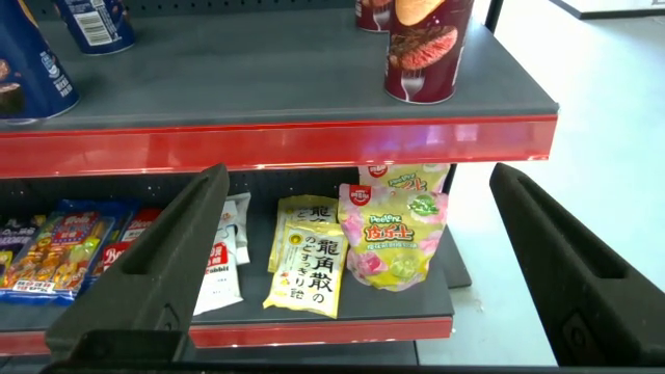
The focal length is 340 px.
lens-to-pale green bag at x=400, y=233 distance	55.4 cm
the point at x=314, y=305 distance from lens	59.5 cm
true distance the yellow packet at x=318, y=256 to the point at x=448, y=50	47.5 cm
range to the point at x=527, y=42	239.8 cm
far object the point at x=243, y=49 vs the yellow packet at x=318, y=256	the yellow packet at x=318, y=256
the point at x=99, y=72 camera distance	36.6 cm
the point at x=249, y=113 depth (from camera)	28.8 cm
